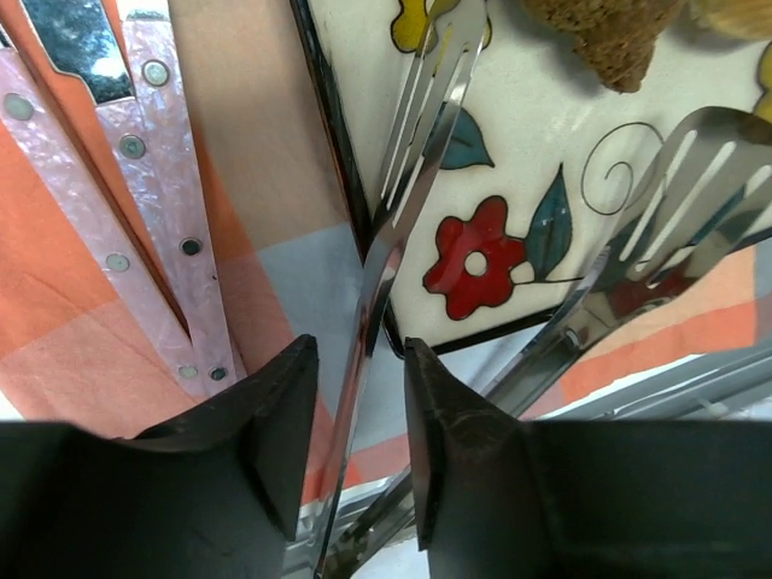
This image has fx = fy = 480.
In the photo, the plate at x=550, y=150 is found to the right of the gripper.
The separation between the fingertips and the silver fork at x=401, y=199 measures 50mm.
The axial distance from the jaws to the plate at x=550, y=150 is 57mm.
